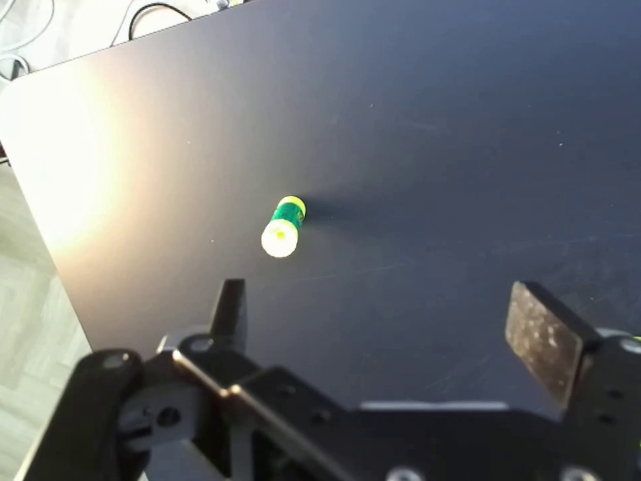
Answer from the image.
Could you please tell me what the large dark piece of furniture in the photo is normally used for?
It looks like a table, which is normally used for placing or working on things.
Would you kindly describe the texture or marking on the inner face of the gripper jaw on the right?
It has a brownish, mottled face with pale specks and worn-looking patches.
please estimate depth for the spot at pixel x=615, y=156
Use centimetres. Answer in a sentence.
As far as I can tell, the spot at pixel x=615, y=156 is 51.1 cm from the camera.
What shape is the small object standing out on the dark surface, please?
Roughly cylindrical
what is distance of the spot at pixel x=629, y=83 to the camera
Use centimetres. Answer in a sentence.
The spot at pixel x=629, y=83 appears at a camera distance of 49.1 cm.
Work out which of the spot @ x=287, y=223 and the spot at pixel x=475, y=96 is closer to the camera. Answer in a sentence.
Between the spot @ x=287, y=223 and the spot at pixel x=475, y=96, the one closer to the camera is the spot @ x=287, y=223.
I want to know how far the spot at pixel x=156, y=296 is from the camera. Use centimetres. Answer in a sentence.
The picture puts the spot at pixel x=156, y=296 at a depth of 57.8 cm.
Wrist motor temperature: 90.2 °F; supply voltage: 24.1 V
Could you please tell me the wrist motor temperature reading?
The wrist motor temperature is 90.2 °F.
